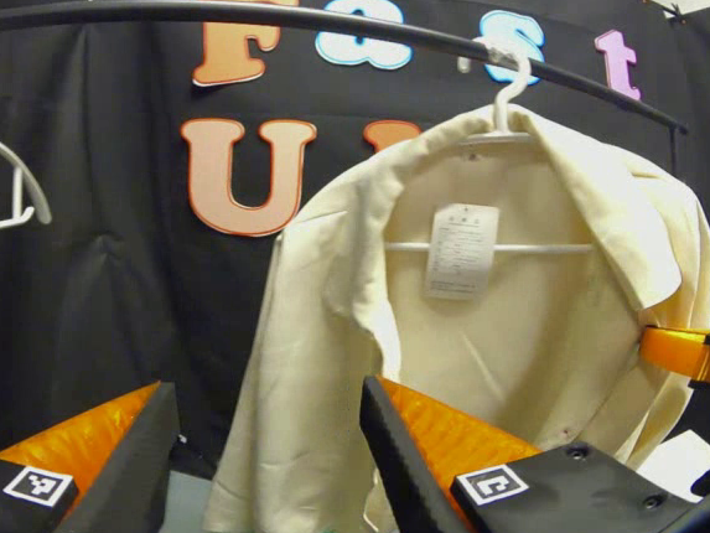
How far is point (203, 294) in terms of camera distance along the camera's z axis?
1016mm

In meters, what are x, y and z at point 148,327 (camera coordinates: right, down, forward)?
(-0.580, 0.221, 1.021)

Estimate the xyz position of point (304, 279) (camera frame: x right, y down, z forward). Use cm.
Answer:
(-4.4, 1.4, 35.0)

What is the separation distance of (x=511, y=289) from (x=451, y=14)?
91.7 centimetres

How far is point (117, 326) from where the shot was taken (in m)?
0.941

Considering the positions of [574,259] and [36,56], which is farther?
[36,56]

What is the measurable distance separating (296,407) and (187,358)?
86.5 cm

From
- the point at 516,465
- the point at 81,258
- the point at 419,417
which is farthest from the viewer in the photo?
the point at 81,258

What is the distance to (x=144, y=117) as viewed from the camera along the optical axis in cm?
89.1

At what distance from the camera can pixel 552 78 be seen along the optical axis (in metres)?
0.320

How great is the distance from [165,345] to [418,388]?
0.954 metres

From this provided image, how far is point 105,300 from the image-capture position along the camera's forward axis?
905 millimetres

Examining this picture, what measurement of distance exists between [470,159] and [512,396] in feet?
0.791

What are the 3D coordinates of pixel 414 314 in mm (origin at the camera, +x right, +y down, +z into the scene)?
(54, 49, 351)

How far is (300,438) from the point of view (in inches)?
14.68

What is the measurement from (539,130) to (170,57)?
0.957 meters

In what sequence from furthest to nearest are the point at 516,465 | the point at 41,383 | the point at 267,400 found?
1. the point at 41,383
2. the point at 267,400
3. the point at 516,465

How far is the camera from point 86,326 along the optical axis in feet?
2.755

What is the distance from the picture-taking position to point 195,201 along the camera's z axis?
36.67 inches

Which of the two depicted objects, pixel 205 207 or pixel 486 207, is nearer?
pixel 486 207

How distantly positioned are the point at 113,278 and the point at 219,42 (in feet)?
2.551

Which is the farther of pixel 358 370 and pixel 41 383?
pixel 41 383

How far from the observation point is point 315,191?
35.70 inches
